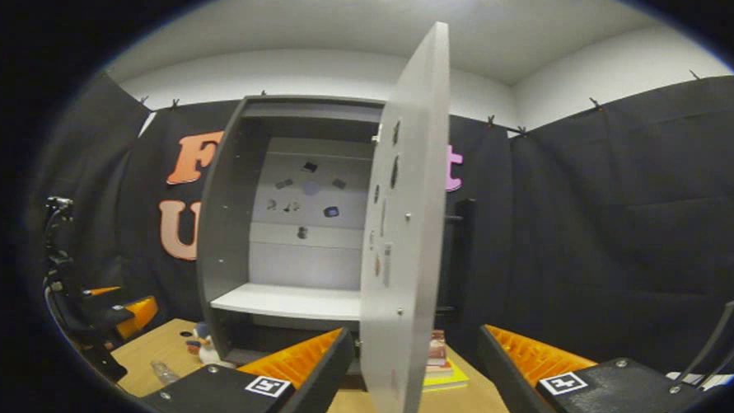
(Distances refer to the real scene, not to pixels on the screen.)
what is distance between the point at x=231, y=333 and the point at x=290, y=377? Approx. 0.686 meters
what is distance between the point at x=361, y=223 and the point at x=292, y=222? Approx. 0.219 meters
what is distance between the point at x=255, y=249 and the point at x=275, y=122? Approx. 0.434 meters
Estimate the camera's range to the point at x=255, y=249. Approx. 0.775 meters
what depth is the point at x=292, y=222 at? Approx. 0.805 meters
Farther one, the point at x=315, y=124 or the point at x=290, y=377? The point at x=315, y=124
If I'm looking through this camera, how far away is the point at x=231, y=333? Approx. 0.586 meters
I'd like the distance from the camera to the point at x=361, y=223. Approx. 0.835 meters
